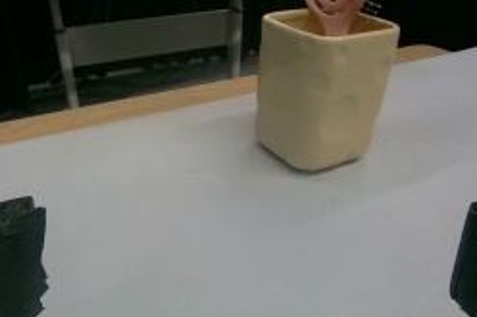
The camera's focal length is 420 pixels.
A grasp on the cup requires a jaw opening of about 96mm.
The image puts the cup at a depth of 297mm.
